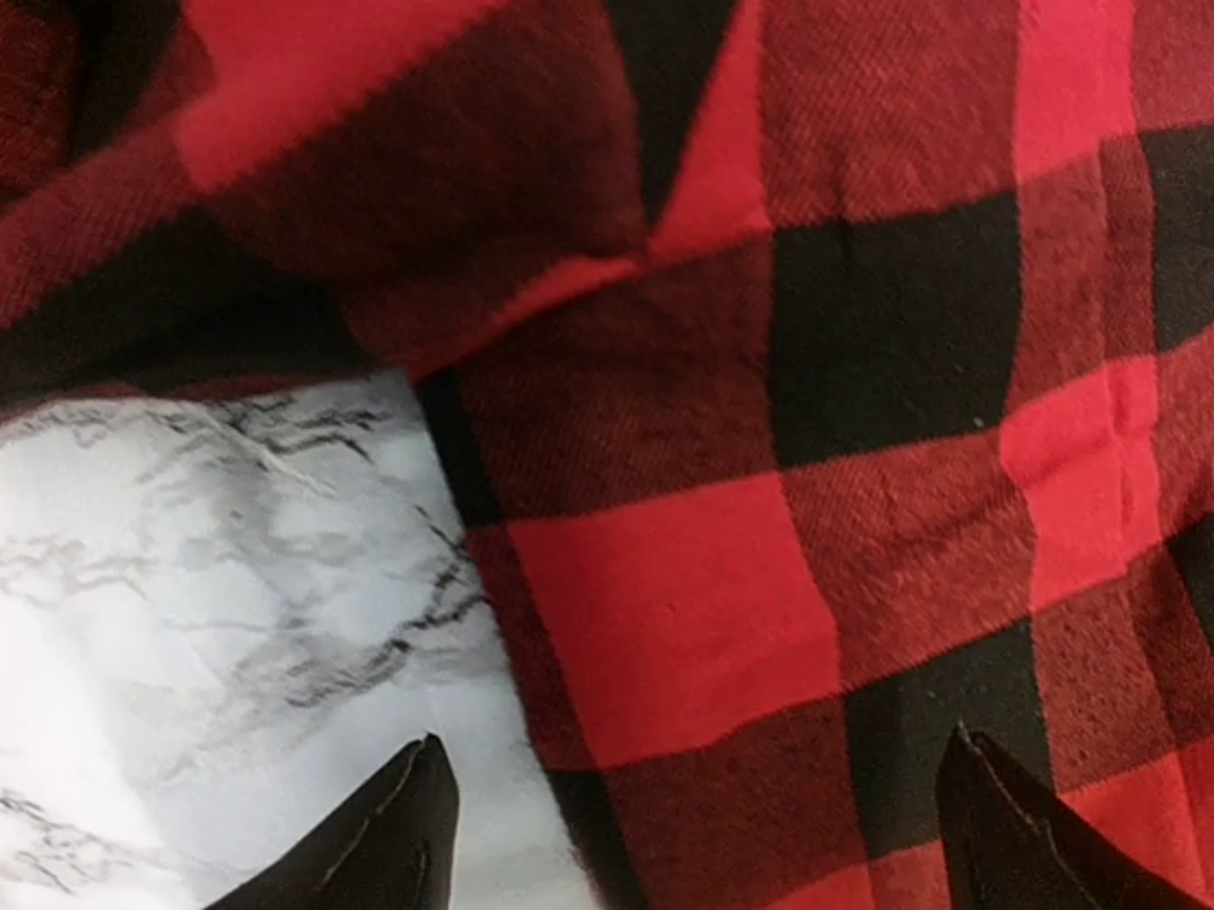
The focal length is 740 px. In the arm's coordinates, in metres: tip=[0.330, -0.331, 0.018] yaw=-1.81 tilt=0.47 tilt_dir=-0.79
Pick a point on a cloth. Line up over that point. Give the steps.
Cloth: pixel (858, 252)
Spot straight below the gripper: (686, 764)
Offset right in the image ≈ 0.019 m
Offset up in the image ≈ 0.070 m
Image right, in the arm's axes = (cos(yaw), sin(yaw)) = (cos(-1.81), sin(-1.81)) = (-0.237, -0.972)
Image up, in the arm's axes = (-sin(yaw), cos(yaw)) = (0.972, -0.237)
Move = offset right × image right + offset up × image up = 0.019 × (-0.237, -0.972) + 0.070 × (0.972, -0.237) = (0.064, -0.035) m
Goal = tip + move = (0.330, -0.331) + (0.064, -0.035) = (0.394, -0.366) m
Distance to move = √(0.064² + (-0.035)²) = 0.073 m
Lined up before the move (within 0.02 m)? 0.073 ≥ 0.02, so no
